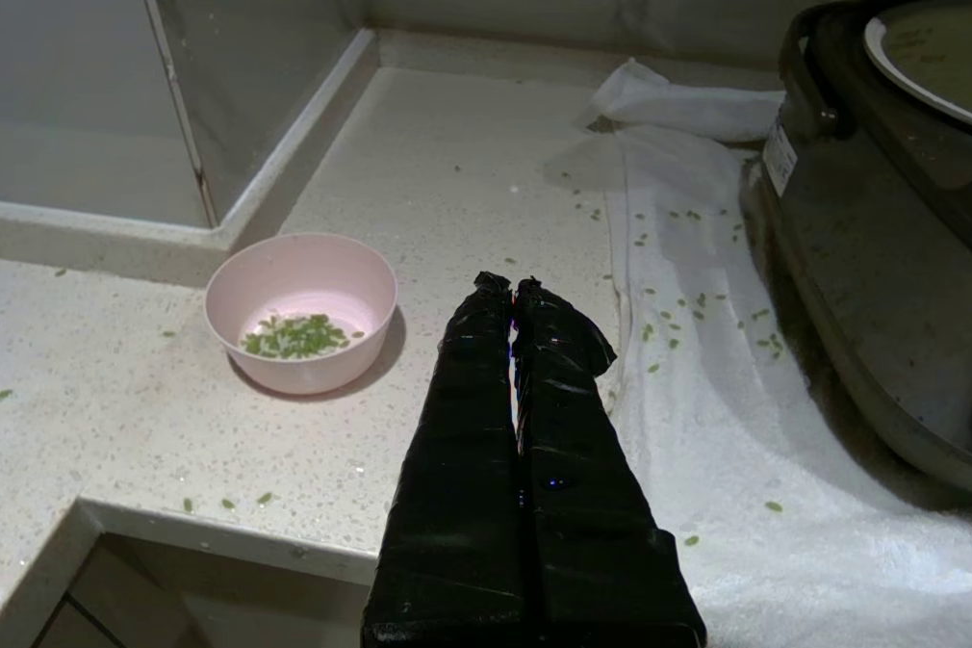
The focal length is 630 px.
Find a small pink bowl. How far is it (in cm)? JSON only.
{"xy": [305, 272], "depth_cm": 44.2}
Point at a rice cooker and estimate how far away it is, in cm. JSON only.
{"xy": [912, 157], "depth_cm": 30.3}
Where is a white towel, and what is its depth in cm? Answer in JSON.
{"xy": [882, 583], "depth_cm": 31.9}
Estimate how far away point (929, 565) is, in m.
0.33
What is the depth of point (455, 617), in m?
0.07
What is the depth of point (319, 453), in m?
0.37
